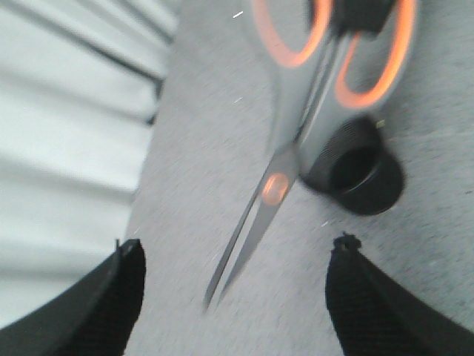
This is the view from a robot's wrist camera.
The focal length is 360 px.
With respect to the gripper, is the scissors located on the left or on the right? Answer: right
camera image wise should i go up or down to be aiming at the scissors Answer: up
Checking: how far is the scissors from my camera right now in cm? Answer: 22.2
